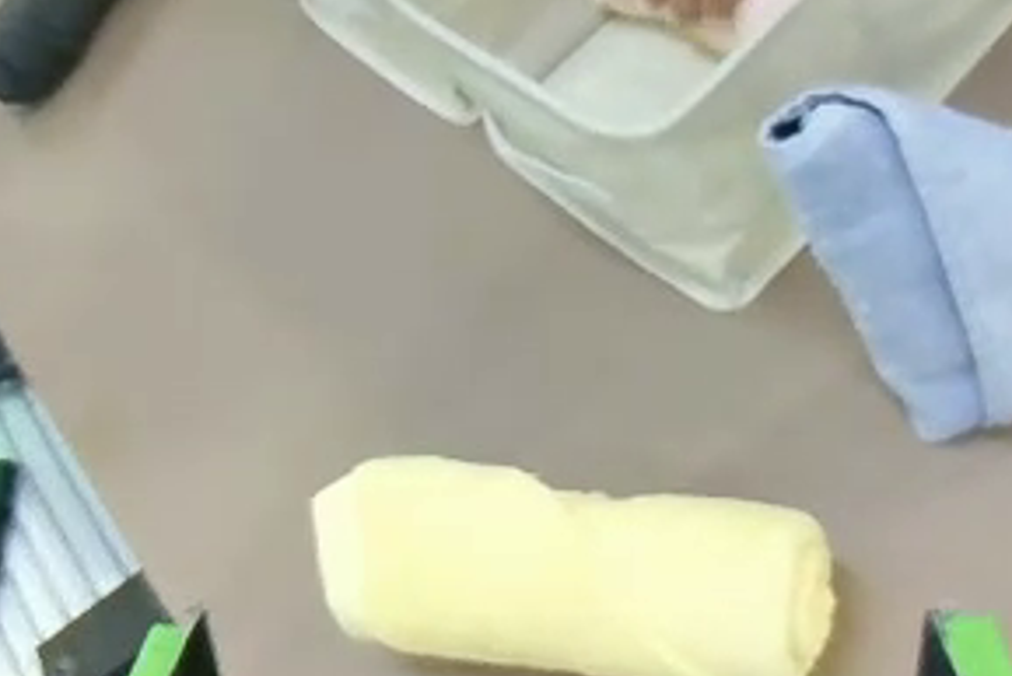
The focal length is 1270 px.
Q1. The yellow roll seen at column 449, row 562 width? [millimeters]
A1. 77 mm

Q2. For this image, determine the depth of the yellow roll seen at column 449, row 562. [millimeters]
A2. 541 mm

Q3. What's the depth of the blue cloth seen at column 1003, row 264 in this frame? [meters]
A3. 0.482 m

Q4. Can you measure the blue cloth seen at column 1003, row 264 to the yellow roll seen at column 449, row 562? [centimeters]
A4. 26.4 cm

